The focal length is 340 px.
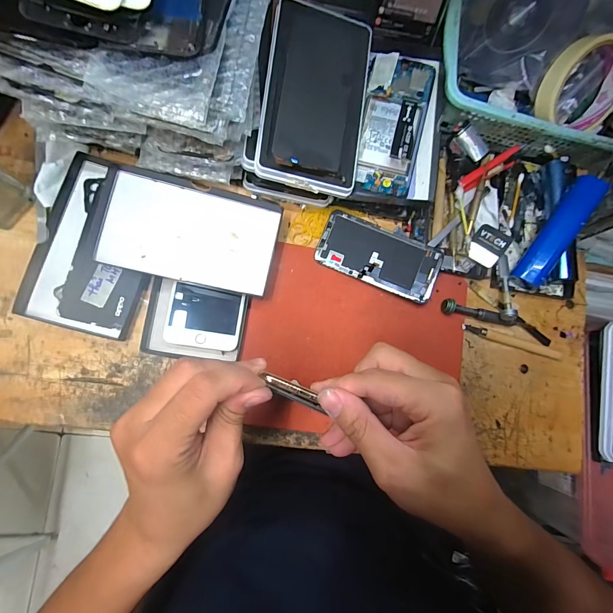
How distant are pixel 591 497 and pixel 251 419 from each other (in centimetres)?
43.3

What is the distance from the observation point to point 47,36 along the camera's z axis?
24.6 cm

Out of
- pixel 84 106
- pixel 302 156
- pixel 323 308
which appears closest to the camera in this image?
pixel 84 106

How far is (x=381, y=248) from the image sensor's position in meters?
0.39

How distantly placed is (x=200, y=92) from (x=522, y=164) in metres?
0.40

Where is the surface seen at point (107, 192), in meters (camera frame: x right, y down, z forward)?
(-0.202, -0.114, 0.354)

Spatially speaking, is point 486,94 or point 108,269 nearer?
point 108,269

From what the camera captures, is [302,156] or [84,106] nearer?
[84,106]

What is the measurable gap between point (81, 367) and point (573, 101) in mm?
615

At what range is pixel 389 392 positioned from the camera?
0.656 ft

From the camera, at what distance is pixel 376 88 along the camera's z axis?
0.38 meters

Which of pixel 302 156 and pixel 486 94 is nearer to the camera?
pixel 302 156

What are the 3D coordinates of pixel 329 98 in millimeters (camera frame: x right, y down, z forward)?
(23, -209, 355)

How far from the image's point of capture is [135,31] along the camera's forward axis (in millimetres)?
249

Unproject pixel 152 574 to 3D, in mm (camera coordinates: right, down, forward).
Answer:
(-102, 179, 213)

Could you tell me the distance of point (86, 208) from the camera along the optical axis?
366 mm

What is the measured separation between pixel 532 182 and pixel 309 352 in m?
0.36

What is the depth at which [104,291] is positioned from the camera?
1.166 feet

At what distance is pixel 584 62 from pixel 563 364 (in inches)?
13.42

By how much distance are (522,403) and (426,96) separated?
0.36 meters

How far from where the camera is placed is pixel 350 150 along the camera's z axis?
351 mm

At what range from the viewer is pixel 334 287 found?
0.38 m

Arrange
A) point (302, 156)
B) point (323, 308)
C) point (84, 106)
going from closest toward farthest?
point (84, 106) < point (302, 156) < point (323, 308)
